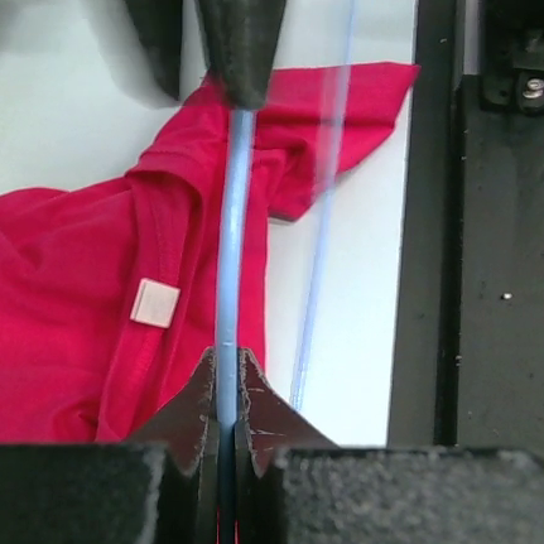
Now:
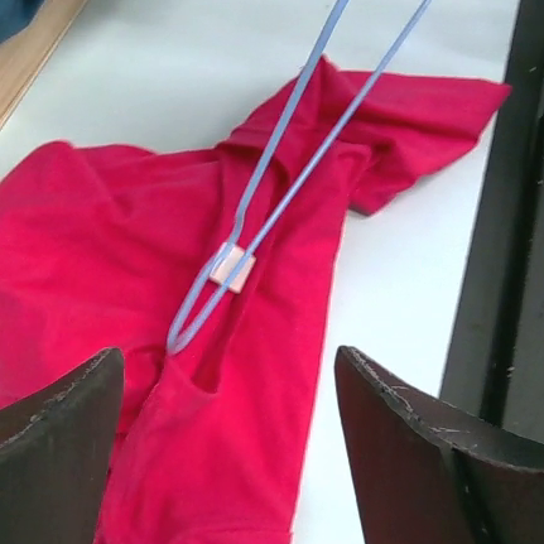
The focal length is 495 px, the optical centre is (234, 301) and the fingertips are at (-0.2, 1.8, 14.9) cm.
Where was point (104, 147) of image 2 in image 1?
[5, 195]
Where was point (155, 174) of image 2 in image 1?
[64, 216]
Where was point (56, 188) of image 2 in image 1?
out of view
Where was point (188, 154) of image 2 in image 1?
[98, 187]
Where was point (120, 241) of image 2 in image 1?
[34, 295]
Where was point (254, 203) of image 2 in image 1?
[170, 231]
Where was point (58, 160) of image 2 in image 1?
out of view
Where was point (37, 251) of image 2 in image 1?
out of view
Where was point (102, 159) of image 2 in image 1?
[4, 210]
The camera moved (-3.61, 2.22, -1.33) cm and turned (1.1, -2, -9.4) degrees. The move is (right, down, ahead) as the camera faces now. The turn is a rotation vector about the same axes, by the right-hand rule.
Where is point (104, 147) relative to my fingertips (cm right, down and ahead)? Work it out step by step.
Match in image 1: (5, 195)
Lens distortion: small
With the camera's turn undone = (5, 195) rotated by (-1.1, 2, 9.4) degrees = (46, 173)
Shift in x = 46 - 104 = -58 px
Pixels from centre = 46 - 234 = -188 px
Depth = (focal length * move right - pixels from centre * move ahead) / shift = (495 * (-3.61) - (-188) * (-1.33)) / (-58) = (-1786.95 - 250.04) / (-58) = -2036.99 / (-58) = 35.1 cm
Right of the camera: about -9.3 cm
Down from the camera: about -11.1 cm
Offset = (right, down, depth) - fingertips = (-9.3, -11.1, 35.1) - (-0.2, 1.8, 14.9) = (-9.1, -12.9, 20.2) cm
If I closed now, would that point be between the fingertips? no
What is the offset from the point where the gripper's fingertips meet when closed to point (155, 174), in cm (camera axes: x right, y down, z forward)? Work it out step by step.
Match in image 1: (64, 216)
Lens distortion: small
With the camera's turn undone = (64, 216) rotated by (-1.1, 2, 9.4) degrees = (99, 202)
Shift in x = 99 - 155 = -56 px
Pixels from centre = 99 - 234 = -135 px
Depth = (focal length * move right - pixels from centre * move ahead) / shift = (495 * (-3.61) - (-135) * (-1.33)) / (-56) = (-1786.95 - 179.55) / (-56) = -1966.5 / (-56) = 35.1 cm
Right of the camera = (x - centre x) * depth / focal length = (155 - 234) * 35.1 / 495 = -5.6 cm
Down from the camera = (y - centre y) * depth / focal length = (174 - 301) * 35.1 / 495 = -9.0 cm
Offset = (right, down, depth) - fingertips = (-5.6, -9.0, 35.1) - (-0.2, 1.8, 14.9) = (-5.4, -10.8, 20.2) cm
If I closed now, would that point be between the fingertips? no
